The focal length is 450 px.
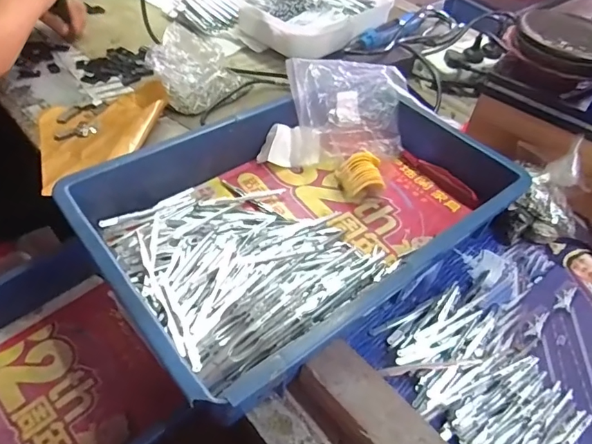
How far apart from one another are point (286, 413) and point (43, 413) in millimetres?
324

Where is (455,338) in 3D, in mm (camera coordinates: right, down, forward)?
(151, 110, 423)

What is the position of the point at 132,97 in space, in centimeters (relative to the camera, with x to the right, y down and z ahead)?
(-24.7, -18.7, 67.5)

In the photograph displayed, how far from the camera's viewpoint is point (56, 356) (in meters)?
0.572

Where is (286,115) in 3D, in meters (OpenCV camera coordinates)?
(-0.012, -0.138, 0.584)

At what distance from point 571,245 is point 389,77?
31.7 centimetres

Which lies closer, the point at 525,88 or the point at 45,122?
the point at 525,88

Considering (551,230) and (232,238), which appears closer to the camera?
(232,238)

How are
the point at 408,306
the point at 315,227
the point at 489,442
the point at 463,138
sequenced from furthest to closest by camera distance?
the point at 463,138 > the point at 315,227 > the point at 408,306 > the point at 489,442

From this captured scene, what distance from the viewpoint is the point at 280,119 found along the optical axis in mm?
577

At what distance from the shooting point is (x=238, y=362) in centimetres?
36.3

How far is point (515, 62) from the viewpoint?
0.560 meters

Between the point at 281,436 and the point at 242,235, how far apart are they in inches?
7.93

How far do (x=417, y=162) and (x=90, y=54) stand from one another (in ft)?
1.878

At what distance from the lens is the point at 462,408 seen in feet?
1.257

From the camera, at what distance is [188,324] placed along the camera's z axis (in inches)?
15.24

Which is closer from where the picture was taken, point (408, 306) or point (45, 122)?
point (408, 306)

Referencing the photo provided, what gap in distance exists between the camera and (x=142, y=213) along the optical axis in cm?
50.6

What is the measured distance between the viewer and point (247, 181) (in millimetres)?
566

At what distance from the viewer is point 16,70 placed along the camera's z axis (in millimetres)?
704

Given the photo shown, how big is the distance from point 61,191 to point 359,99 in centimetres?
37.8

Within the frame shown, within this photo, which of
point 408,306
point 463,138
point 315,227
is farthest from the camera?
point 463,138

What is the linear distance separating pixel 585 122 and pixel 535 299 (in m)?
0.210
